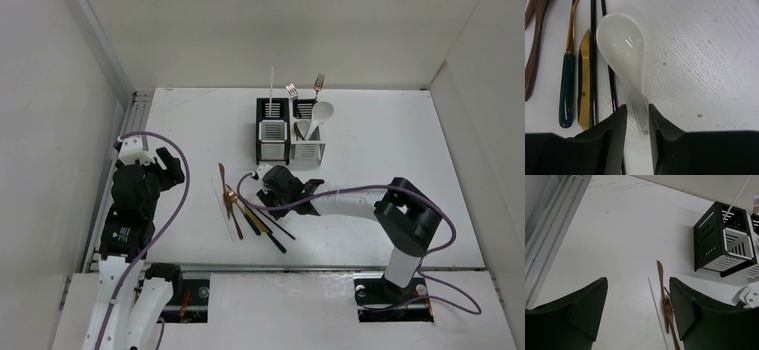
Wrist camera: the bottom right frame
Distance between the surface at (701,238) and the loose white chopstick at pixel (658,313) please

27.9 cm.

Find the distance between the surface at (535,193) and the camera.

48.6 cm.

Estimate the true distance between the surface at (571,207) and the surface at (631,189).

23.1 cm.

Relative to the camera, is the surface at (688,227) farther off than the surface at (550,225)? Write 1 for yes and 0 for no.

1

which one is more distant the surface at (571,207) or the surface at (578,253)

The surface at (571,207).

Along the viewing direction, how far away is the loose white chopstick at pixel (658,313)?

39.0 cm.

